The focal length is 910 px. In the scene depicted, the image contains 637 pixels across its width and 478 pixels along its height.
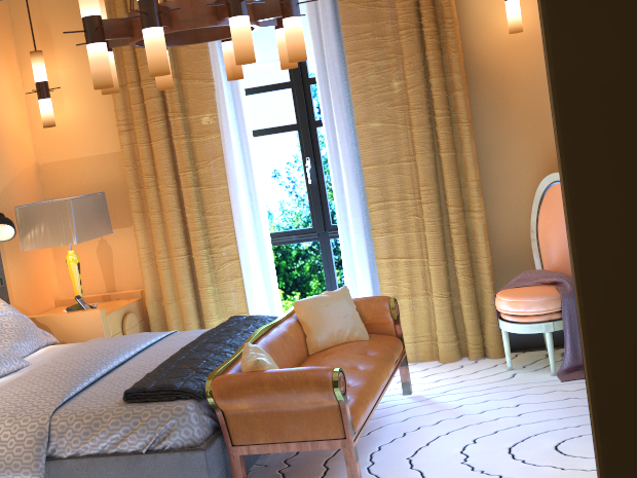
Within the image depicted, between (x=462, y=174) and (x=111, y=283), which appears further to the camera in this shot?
(x=111, y=283)

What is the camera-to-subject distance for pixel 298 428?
402 centimetres

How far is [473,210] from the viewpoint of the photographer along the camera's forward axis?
5800 mm

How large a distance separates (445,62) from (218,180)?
1722 mm

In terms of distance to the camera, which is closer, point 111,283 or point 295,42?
point 295,42

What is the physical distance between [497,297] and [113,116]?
9.85 feet

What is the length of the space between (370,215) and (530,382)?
60.5 inches

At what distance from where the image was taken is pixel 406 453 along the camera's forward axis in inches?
175

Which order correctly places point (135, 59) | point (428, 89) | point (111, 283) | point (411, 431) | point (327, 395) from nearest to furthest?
1. point (327, 395)
2. point (411, 431)
3. point (428, 89)
4. point (135, 59)
5. point (111, 283)

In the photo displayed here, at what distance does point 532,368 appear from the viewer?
5.52 m

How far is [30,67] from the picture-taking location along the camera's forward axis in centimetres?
661

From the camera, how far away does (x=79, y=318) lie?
6020mm

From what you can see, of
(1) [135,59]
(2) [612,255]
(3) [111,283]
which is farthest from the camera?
(3) [111,283]

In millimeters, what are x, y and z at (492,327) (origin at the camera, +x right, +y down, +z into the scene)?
(1119, 567, 5840)

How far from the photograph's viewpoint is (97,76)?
4033 mm

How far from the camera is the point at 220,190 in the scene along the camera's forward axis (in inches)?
245

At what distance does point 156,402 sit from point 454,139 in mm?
2702

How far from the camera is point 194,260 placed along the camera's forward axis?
629 centimetres

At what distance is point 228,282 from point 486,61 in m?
2.29

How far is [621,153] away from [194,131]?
5253 millimetres

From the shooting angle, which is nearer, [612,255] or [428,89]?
[612,255]

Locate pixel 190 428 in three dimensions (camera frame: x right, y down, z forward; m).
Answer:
(-0.56, 0.83, 4.01)

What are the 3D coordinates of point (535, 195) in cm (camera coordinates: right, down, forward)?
(138, -27, 577)
